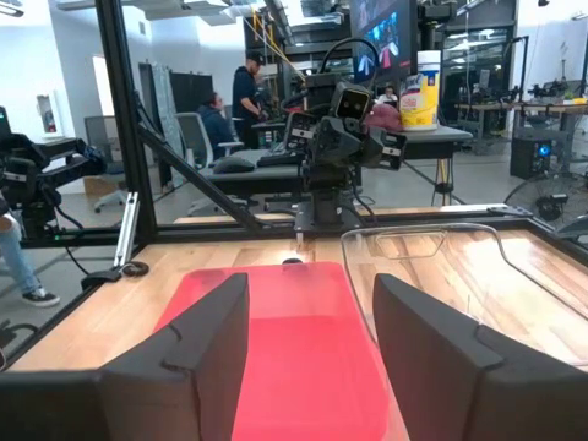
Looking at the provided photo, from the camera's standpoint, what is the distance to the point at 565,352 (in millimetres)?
399

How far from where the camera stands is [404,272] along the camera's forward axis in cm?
58.9

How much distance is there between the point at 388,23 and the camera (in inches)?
41.21

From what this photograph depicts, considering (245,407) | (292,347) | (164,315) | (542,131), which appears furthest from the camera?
(542,131)

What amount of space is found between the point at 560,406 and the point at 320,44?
5405 millimetres

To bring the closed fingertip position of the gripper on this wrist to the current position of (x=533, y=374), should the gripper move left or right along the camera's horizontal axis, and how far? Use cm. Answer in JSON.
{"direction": "right", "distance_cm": 2.8}

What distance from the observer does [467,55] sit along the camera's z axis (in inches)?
196.67

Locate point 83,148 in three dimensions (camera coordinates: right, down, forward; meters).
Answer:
(-0.522, -0.178, 0.952)

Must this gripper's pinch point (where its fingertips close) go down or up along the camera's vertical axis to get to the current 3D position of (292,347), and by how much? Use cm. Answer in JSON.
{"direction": "down", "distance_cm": 11.8}

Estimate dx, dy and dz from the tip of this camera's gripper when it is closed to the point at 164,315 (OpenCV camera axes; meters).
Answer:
(-0.133, 0.075, 0.273)

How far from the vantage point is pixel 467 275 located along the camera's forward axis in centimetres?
57.5

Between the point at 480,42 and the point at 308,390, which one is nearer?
the point at 308,390

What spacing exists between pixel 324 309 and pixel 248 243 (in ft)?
0.998

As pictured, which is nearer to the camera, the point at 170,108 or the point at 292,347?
the point at 292,347

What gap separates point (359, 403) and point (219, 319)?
312 millimetres

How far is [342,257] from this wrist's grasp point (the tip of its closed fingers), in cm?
55.6

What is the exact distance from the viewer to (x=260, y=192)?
3.599 feet

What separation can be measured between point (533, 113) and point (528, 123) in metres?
0.119

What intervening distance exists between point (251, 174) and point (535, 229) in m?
0.680

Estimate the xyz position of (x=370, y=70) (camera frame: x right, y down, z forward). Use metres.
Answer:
(0.238, -0.470, 1.246)

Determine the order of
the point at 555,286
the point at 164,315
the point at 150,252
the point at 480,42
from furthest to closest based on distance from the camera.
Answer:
the point at 480,42 > the point at 150,252 > the point at 555,286 > the point at 164,315

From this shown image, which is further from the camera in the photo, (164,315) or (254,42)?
(254,42)

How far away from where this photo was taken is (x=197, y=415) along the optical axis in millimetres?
57

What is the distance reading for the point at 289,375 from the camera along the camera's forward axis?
1.251 feet

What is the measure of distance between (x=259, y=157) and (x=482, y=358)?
1.215 meters

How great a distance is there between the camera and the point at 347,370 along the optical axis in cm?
38.5

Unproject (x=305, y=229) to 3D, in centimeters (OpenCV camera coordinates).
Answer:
(2.0, 1.7, 74.0)
